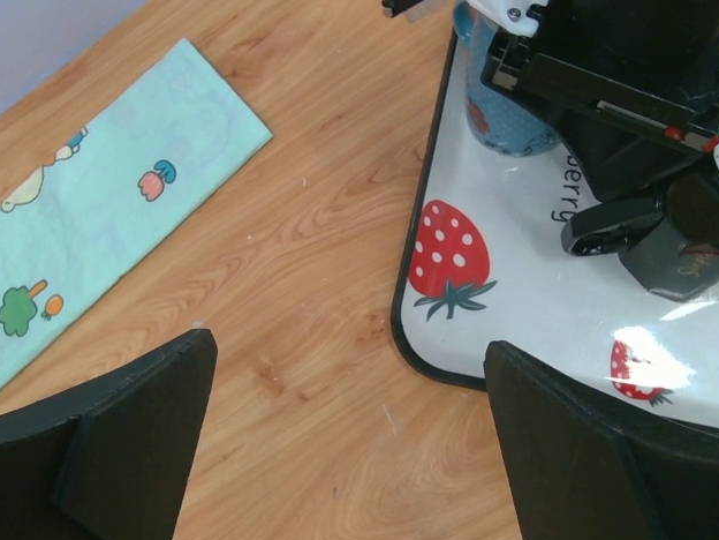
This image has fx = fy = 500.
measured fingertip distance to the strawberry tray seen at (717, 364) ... 0.269m
